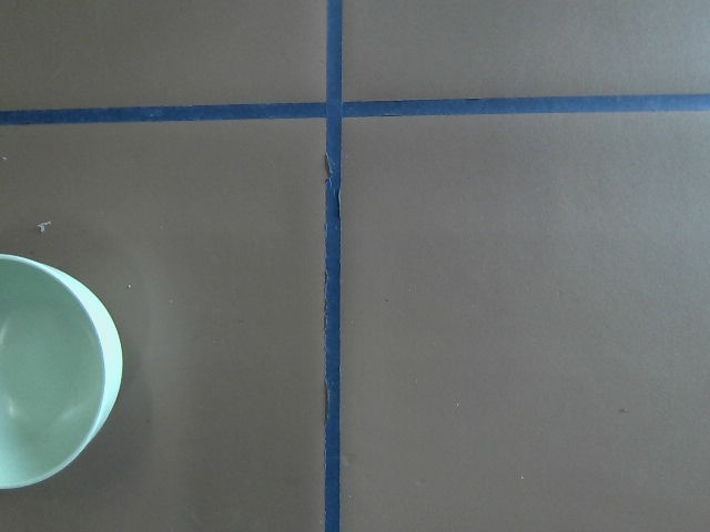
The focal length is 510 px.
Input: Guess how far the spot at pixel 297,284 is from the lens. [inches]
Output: roughly 13.3 inches
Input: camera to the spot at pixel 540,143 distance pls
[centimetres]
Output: roughly 32.7 centimetres
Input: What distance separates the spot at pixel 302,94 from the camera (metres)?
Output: roughly 0.337 metres
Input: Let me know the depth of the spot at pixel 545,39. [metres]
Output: roughly 0.326 metres
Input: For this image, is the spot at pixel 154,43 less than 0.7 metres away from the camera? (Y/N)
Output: Y
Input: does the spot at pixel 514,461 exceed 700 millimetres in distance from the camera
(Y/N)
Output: N
